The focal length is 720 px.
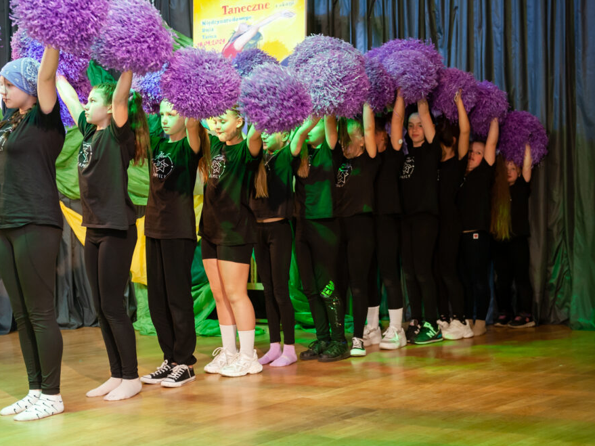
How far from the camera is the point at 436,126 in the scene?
193 inches

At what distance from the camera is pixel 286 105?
3.31 m

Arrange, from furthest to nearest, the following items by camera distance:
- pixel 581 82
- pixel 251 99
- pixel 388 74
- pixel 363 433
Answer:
pixel 581 82 → pixel 388 74 → pixel 251 99 → pixel 363 433

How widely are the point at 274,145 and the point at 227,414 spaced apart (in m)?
1.67

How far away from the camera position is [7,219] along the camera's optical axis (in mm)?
2914

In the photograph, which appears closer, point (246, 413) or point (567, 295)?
point (246, 413)

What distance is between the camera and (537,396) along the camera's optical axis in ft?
10.8

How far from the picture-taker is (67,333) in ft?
18.3

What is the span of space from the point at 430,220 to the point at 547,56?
5.49 feet

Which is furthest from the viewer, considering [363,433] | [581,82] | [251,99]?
[581,82]

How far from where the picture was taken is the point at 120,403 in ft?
10.6

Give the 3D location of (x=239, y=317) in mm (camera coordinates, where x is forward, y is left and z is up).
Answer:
(3862, 312, -504)

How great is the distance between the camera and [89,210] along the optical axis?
3.26m

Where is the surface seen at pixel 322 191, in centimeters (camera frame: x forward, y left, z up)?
(423, -15, 19)

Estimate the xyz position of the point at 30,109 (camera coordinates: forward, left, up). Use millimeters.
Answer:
(2998, 1135, 480)

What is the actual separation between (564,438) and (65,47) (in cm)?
236

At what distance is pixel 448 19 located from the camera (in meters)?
5.57

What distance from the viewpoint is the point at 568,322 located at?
213 inches

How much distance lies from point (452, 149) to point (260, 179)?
5.45 ft

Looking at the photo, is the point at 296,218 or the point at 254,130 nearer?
the point at 254,130

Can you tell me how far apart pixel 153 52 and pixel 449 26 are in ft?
10.7

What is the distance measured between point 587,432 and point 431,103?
248 cm

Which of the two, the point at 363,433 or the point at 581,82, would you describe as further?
the point at 581,82
